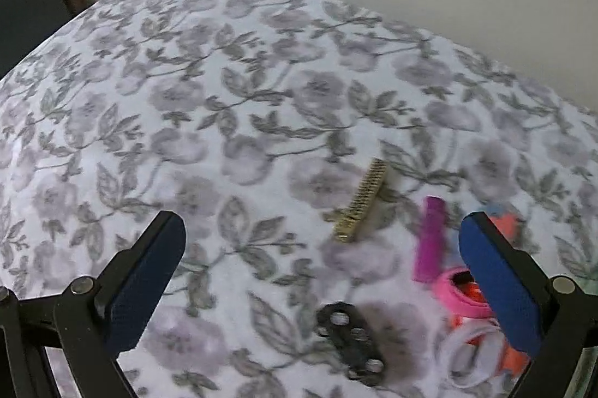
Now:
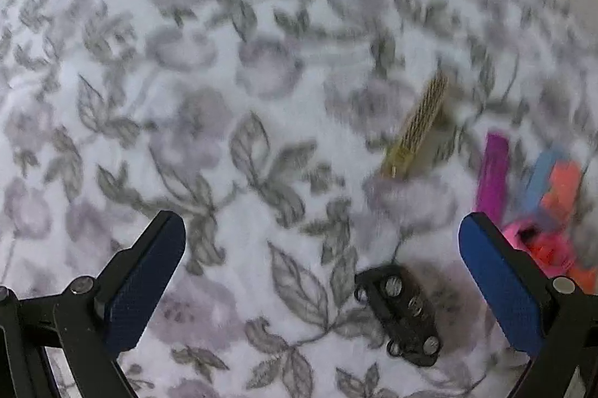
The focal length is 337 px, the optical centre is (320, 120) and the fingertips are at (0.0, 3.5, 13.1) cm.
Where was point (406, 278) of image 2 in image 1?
[352, 313]
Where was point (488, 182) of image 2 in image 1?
[427, 239]
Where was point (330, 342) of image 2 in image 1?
[299, 368]
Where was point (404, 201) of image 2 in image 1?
[355, 258]
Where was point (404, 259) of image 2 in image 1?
[355, 302]
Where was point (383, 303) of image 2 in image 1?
[335, 333]
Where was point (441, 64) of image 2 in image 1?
[385, 147]
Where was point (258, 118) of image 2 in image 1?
[239, 199]
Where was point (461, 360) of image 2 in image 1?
[414, 384]
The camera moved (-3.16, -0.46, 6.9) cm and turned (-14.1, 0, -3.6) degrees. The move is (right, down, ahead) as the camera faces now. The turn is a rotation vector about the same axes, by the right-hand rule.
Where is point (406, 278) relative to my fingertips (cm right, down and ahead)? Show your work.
In image 1: (352, 313)
Lens distortion: too large to triangulate
Estimated depth ≈ 16.3 cm
Right of the camera ≈ 4.6 cm
Down from the camera ≈ 8.5 cm
From the fingertips = (right, down, depth) - fingertips = (4.6, 8.5, 16.3) - (0.0, 3.5, 13.1) = (4.6, 5.0, 3.2) cm
Between the fingers? no
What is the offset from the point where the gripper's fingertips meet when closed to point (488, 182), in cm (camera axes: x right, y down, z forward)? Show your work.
In image 1: (427, 239)
Lens distortion: too large to triangulate
Estimated depth ≈ 20.9 cm
Right of the camera ≈ 11.7 cm
Down from the camera ≈ 4.3 cm
From the fingertips = (right, down, depth) - fingertips = (11.7, 4.3, 20.9) - (0.0, 3.5, 13.1) = (11.7, 0.8, 7.8) cm
Between the fingers? no
